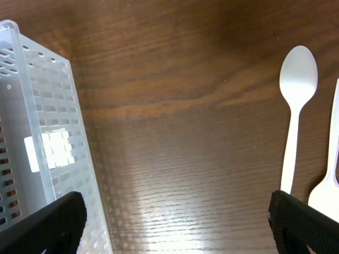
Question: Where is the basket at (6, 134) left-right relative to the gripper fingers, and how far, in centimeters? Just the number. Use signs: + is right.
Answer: -21.1

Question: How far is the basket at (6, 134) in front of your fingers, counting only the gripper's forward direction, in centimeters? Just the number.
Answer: 18.3

